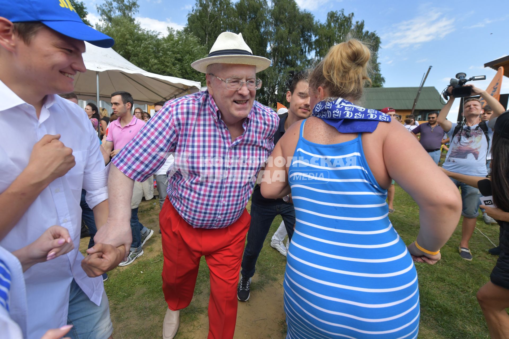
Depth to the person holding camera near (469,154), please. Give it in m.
Around 2.758 m.
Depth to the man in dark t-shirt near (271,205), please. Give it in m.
Around 1.963 m.
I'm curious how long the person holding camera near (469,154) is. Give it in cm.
Around 160.7 cm.
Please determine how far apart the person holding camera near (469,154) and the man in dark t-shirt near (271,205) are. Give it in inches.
Around 81.3 in.
